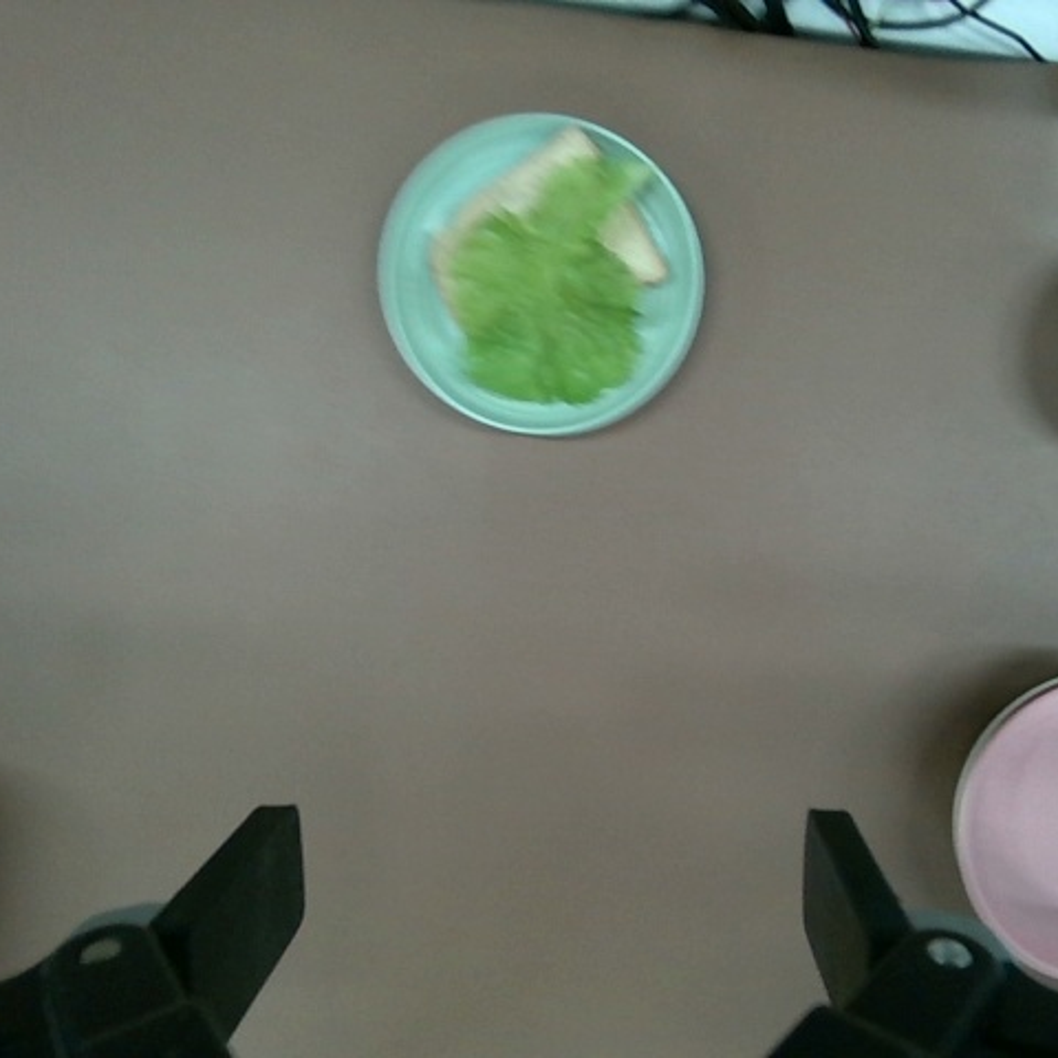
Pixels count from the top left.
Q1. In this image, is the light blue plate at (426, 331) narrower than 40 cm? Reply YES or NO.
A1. YES

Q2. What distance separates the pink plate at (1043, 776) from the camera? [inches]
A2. 22.0 in

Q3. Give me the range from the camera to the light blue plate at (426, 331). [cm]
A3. 54.1 cm

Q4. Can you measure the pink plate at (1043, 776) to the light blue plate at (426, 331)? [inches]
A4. 19.5 in

